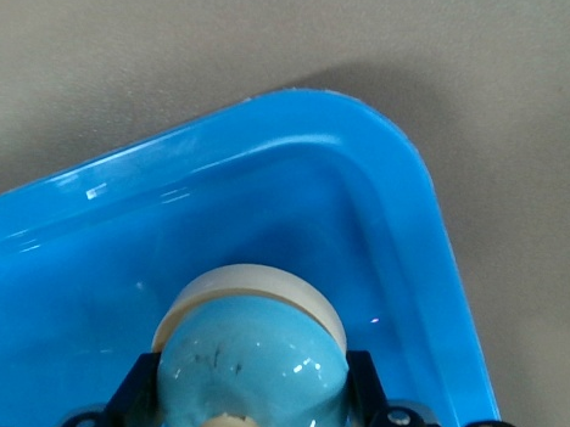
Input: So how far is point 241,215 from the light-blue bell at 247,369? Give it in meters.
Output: 0.060 m
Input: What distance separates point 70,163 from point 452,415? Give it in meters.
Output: 0.157 m
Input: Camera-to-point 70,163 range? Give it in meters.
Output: 0.171 m
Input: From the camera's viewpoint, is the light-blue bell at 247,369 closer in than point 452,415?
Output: yes
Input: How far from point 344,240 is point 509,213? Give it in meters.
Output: 0.056 m
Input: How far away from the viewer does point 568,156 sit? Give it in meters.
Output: 0.148 m
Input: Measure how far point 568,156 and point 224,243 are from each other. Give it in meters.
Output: 0.118 m
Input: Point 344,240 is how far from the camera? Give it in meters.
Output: 0.165 m
